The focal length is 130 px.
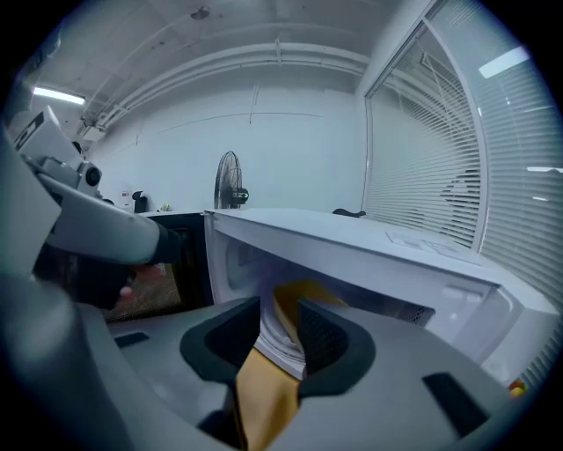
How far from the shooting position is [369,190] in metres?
1.150

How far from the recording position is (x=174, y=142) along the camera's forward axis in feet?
4.846

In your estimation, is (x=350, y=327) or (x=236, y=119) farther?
(x=236, y=119)

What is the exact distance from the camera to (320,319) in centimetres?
7.0

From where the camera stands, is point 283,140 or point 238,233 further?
point 283,140

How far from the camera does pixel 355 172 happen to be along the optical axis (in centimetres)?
133.3

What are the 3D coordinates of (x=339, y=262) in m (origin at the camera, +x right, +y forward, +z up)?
(0.043, 0.092, -0.025)

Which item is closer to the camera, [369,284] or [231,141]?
[369,284]

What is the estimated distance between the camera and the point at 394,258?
0.068m

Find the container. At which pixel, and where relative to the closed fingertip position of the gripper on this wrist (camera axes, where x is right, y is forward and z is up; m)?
[281,336], offset (0.007, 0.089, -0.134)

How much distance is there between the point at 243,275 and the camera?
309mm

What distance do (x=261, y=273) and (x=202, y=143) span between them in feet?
6.516

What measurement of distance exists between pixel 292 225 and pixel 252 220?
4.4 centimetres

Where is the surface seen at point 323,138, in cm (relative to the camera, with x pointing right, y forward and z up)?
(49.0, 135.3, 106.4)

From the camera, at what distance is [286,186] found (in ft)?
4.953

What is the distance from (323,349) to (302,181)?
1.561 meters

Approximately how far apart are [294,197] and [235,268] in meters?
1.349

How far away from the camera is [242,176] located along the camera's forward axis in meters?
1.533
